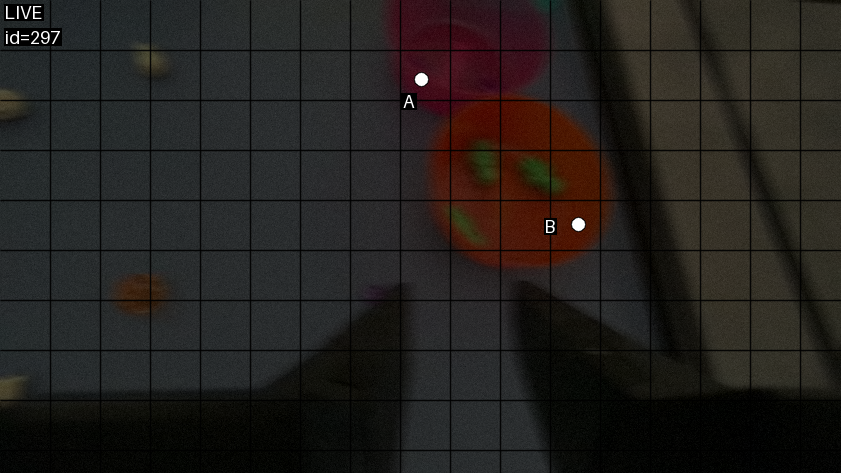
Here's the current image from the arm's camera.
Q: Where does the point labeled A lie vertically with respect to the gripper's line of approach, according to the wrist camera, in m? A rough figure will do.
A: 0.05 meters up
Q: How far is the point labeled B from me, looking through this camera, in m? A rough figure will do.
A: 0.29 meters
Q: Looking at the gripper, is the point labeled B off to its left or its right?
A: right
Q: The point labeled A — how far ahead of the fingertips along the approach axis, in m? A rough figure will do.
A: 0.21 meters
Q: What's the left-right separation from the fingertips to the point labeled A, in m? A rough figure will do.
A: 0.01 meters to the left
